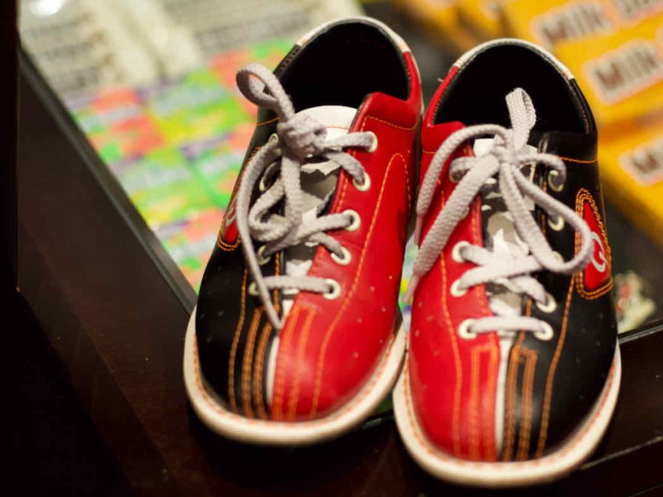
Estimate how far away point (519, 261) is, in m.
0.814
